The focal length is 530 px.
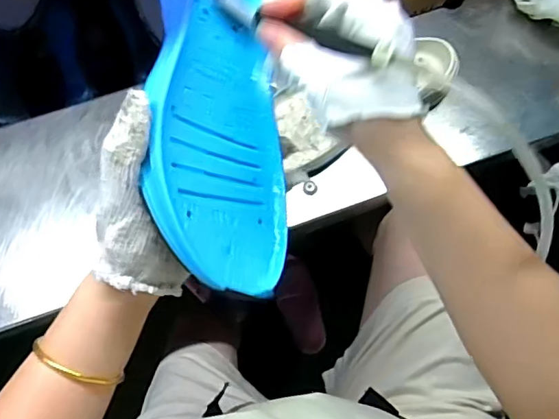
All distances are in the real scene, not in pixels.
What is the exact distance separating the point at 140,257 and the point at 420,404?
33.6 centimetres

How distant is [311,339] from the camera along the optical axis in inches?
48.74

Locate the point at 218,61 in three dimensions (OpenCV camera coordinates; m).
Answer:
(-0.042, -0.100, 0.353)

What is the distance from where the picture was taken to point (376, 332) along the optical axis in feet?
1.86

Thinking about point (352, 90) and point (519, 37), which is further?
point (519, 37)

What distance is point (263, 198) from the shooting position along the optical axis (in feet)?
1.16

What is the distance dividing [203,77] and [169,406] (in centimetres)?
43.8

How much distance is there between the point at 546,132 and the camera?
0.66m

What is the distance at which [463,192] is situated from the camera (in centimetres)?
29.5

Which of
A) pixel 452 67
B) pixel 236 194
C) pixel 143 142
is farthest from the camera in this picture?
pixel 452 67

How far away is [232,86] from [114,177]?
0.356 feet

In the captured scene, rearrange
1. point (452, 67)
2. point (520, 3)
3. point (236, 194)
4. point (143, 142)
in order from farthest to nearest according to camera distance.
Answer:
point (520, 3) → point (452, 67) → point (236, 194) → point (143, 142)

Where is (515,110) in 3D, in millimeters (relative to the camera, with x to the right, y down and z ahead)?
(289, -123, 657)

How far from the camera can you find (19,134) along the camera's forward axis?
24.43 inches

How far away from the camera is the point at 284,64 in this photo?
0.31 m

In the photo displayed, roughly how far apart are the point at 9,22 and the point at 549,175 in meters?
0.69

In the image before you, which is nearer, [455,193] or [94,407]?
[455,193]

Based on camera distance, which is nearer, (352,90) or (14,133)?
(352,90)

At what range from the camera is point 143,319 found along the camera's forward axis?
35.8 cm

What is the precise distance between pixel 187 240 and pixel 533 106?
0.54 meters

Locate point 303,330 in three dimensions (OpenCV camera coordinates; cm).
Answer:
(5.4, 28.7, 125.0)

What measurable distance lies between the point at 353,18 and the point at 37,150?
1.475ft

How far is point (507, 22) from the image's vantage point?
71.6cm
